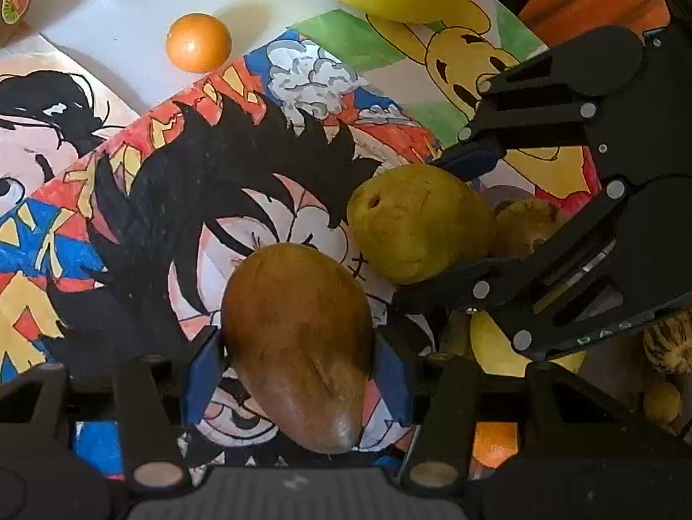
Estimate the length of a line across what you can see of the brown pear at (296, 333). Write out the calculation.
Real size ≈ 6.3 cm
Edges: (290, 438), (302, 246)
Apparent size = √((302 − 290)² + (438 − 246)²) = 192 px
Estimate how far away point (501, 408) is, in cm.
9.0
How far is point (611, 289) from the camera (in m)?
0.125
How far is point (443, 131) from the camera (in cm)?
28.5
